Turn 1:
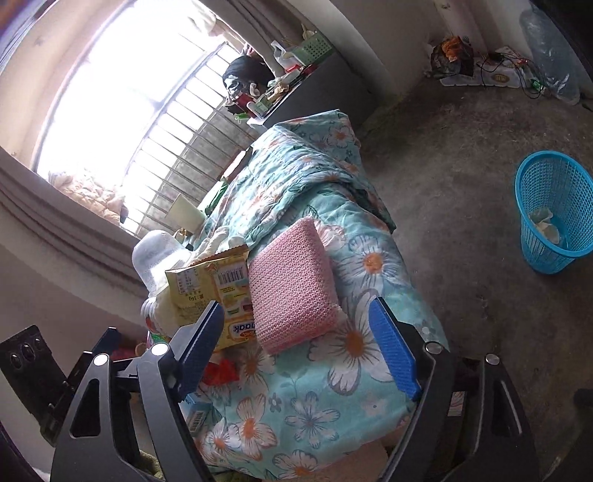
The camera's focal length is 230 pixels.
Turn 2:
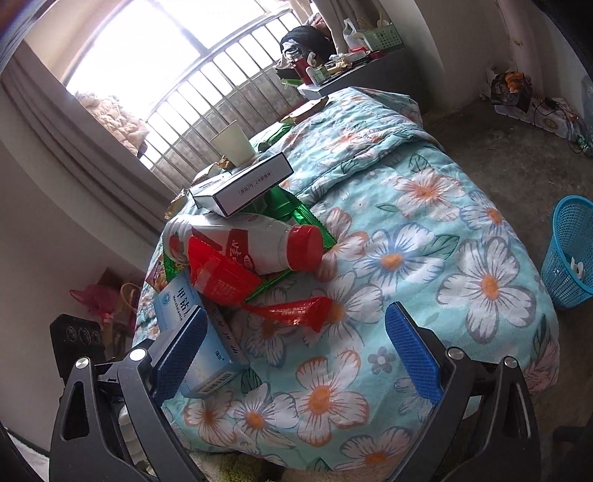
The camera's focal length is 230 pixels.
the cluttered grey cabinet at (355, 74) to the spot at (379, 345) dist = 1.103 m.
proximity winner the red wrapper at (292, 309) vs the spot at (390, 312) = The spot at (390, 312).
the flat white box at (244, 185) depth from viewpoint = 0.198 m.
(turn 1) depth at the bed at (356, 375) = 0.131 m.
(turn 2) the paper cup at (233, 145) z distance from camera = 0.416 m.
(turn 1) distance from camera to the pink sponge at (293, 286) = 0.170 m.
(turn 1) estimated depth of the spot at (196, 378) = 0.074 m.
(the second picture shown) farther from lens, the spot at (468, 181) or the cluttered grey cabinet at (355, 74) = The cluttered grey cabinet at (355, 74).
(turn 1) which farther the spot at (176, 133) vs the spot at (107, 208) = The spot at (176, 133).
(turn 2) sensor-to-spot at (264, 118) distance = 2.095 m.
